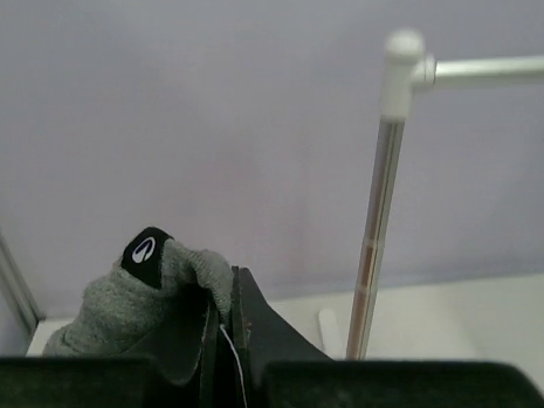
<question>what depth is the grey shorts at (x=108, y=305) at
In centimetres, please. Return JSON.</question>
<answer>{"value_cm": 13.5}</answer>
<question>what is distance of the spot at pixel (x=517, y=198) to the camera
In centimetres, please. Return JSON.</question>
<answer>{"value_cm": 79.0}</answer>
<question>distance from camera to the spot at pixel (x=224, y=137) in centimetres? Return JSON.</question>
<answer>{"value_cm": 67.3}</answer>
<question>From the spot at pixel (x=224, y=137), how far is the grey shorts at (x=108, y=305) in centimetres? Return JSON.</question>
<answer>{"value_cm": 55.4}</answer>
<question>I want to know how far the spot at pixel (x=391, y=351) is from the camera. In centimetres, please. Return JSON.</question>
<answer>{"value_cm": 72.5}</answer>
